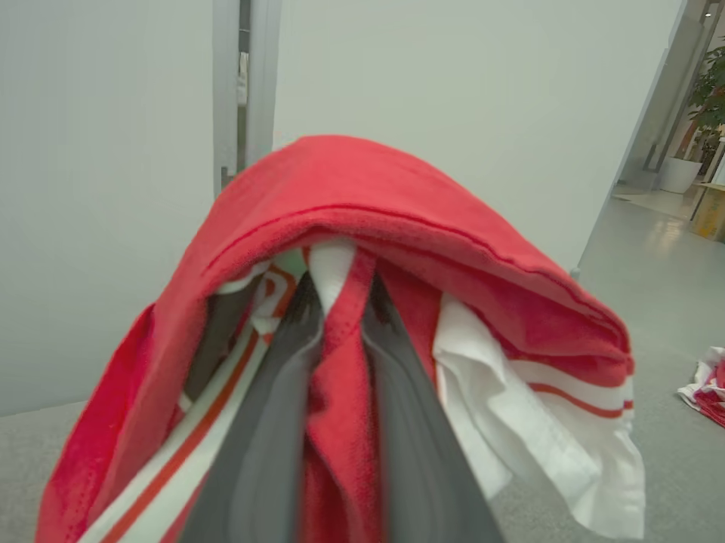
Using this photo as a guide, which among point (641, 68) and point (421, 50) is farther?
point (641, 68)

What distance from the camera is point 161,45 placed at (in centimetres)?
39.1

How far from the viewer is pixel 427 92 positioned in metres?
0.598

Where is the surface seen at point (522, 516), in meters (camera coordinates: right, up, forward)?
(0.107, -0.165, 0.256)

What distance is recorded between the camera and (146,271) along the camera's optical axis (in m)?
0.493

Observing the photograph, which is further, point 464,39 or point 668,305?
point 668,305

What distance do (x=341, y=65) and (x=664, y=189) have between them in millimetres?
4456

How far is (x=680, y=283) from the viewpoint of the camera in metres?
1.816

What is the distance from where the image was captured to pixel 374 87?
0.550 metres

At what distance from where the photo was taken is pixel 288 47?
0.465m

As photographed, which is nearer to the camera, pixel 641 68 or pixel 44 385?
pixel 44 385

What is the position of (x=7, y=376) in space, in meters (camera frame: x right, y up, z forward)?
(-0.483, -0.145, 0.450)

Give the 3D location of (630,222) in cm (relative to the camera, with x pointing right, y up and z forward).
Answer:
(192.8, 35.8, 276.7)

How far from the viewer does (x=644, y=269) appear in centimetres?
191.3

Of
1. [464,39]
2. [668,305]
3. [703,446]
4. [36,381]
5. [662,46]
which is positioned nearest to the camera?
[703,446]

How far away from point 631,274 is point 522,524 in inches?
77.67

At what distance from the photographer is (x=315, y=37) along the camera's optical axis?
0.475 meters

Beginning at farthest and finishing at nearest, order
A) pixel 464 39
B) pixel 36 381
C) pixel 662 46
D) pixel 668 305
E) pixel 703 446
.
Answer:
pixel 668 305 > pixel 662 46 > pixel 464 39 > pixel 36 381 > pixel 703 446

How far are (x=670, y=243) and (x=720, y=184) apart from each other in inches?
35.31

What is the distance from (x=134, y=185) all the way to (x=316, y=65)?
0.292 metres

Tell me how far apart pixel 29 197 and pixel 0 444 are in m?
0.293

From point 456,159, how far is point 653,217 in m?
3.129

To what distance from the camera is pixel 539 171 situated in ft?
2.683
